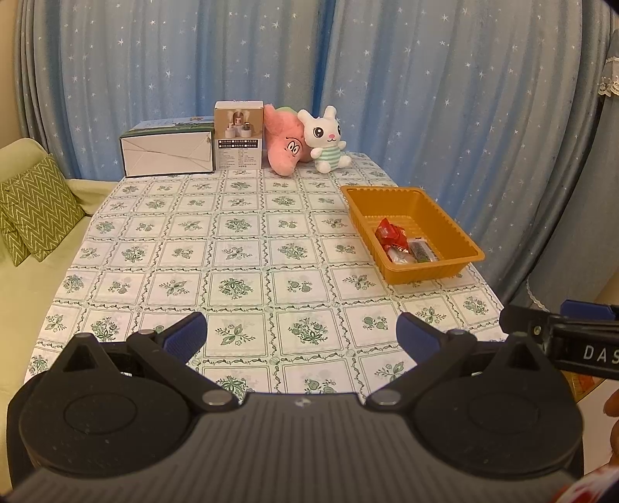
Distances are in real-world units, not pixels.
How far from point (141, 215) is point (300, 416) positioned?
0.632 m

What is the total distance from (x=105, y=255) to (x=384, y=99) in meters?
0.979

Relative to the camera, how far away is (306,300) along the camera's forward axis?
433mm

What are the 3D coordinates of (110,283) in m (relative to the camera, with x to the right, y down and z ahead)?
(-0.322, 0.065, 0.408)

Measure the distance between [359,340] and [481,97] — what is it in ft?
3.349

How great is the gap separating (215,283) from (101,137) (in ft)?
3.756

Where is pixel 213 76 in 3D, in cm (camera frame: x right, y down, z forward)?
(-33.0, -63.1, 91.7)

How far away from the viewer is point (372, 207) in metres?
0.634

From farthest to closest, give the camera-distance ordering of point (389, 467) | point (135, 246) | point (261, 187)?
point (261, 187)
point (135, 246)
point (389, 467)

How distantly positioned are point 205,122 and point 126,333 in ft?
2.070

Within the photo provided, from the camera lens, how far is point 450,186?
108.1 centimetres

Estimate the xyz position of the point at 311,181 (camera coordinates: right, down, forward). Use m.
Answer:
(0.025, -0.168, 0.757)

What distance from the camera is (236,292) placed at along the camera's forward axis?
0.434 metres

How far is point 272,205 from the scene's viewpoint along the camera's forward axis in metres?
0.643

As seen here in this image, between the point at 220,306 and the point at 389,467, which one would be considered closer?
the point at 389,467

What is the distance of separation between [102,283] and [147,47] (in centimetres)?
94.1

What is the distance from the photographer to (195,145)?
0.702 metres

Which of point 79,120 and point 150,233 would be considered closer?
point 150,233

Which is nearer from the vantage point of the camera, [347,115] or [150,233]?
[150,233]

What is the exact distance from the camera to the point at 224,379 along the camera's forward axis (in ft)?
1.034

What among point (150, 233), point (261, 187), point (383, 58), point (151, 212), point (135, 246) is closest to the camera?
point (135, 246)

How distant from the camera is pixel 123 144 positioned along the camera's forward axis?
649 mm

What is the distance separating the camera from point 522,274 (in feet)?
3.750
